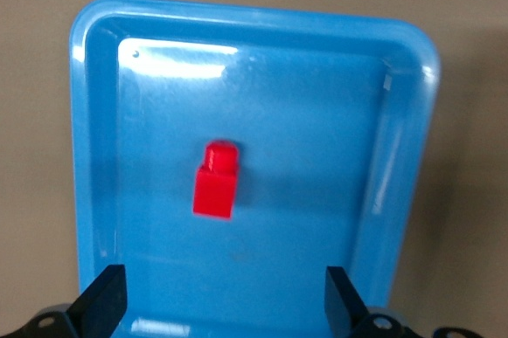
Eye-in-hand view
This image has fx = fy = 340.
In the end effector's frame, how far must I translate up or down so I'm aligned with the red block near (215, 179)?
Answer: up by 3.8 cm
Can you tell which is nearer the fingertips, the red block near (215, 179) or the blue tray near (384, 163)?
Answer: red block
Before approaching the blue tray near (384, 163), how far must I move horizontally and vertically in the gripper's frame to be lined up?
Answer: right by 11.9 cm, then up by 4.9 cm
